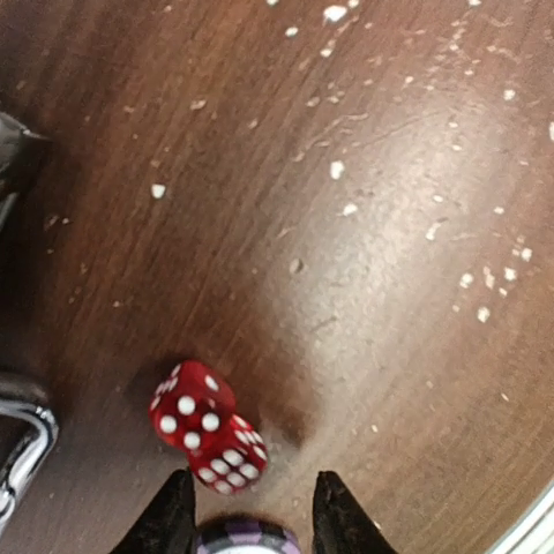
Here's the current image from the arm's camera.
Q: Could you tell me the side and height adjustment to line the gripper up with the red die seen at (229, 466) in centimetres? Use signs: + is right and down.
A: [-0.6, -1.0]
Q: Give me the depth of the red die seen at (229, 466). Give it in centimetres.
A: 8.9
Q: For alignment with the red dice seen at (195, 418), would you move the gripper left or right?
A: left
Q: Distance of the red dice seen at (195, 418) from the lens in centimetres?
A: 8.5
